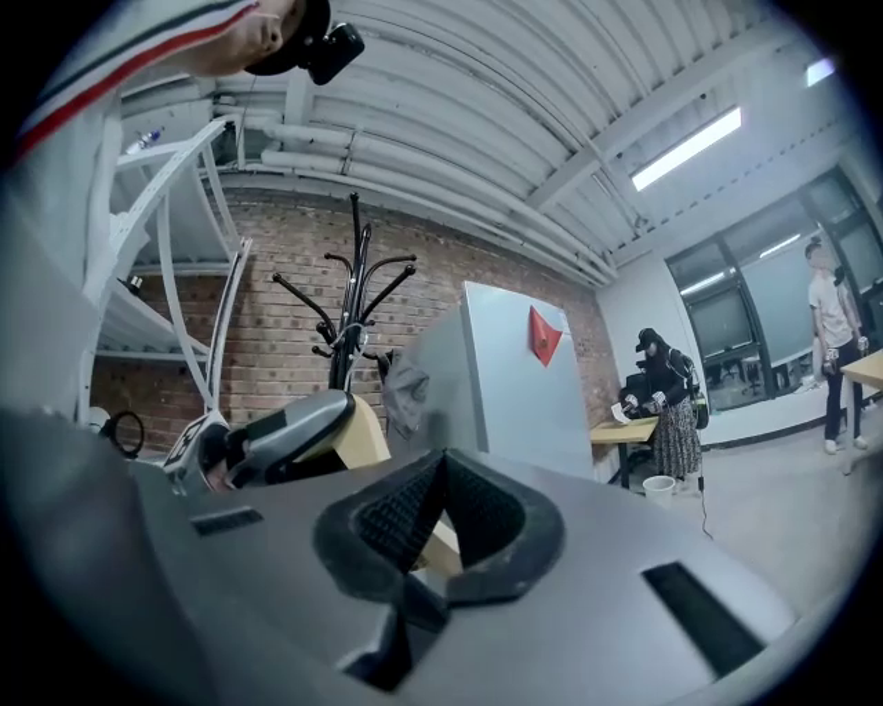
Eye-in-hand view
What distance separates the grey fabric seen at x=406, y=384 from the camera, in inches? About 18.3 inches from the camera.
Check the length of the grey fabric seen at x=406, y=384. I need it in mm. It measures roughly 154 millimeters.
